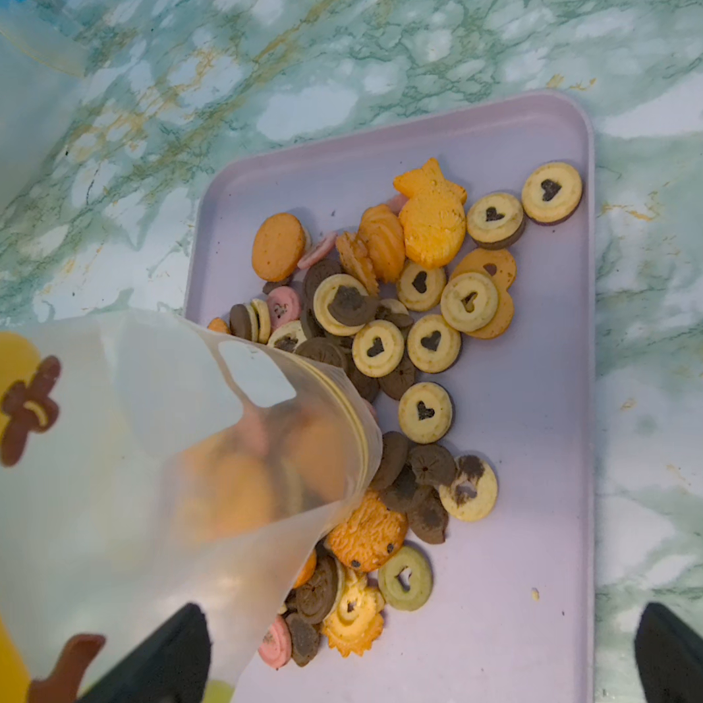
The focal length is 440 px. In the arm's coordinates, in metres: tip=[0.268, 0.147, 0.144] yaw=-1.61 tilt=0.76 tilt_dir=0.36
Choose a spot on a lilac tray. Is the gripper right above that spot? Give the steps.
Lilac tray: pixel (466, 697)
Where the gripper would land: (505, 551)
Gap right in the image ~ -0.021 m
Gap up in the image ~ -0.064 m
Image right, in the arm's axes = (cos(yaw), sin(yaw)) = (cos(-1.61), sin(-1.61)) = (-0.039, -0.999)
Image up, in the arm's axes = (-sin(yaw), cos(yaw)) = (0.999, -0.039)
Move = gap right * image right + gap up * image up = -0.021 * (-0.039, -0.999) + (-0.064) * (0.999, -0.039) = (-0.063, 0.023) m
New position = tip + move = (0.268, 0.147) + (-0.063, 0.023) = (0.205, 0.170) m
Distance to move = sqrt((-0.063)**2 + 0.023**2) = 0.067 m
Lined up (within 0.02 m)? 0.067 >= 0.02, so no
